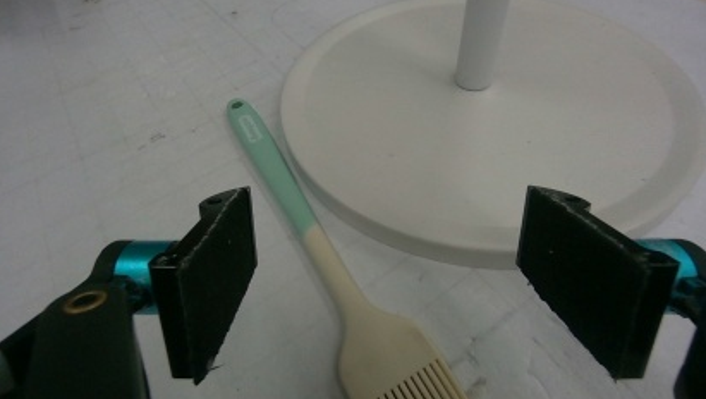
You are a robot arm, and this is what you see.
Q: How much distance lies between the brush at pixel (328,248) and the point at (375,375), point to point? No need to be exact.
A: 2 in.
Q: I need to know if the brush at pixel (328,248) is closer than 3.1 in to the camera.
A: No.
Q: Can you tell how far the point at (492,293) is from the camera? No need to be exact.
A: 6 in.
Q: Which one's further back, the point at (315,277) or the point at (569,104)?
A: The point at (569,104).
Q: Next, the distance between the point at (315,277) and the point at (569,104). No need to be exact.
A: 6 in.
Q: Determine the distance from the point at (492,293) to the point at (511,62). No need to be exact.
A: 5 in.
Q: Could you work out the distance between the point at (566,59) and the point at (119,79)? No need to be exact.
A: 11 in.
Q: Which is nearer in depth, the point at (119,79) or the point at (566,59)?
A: The point at (566,59).
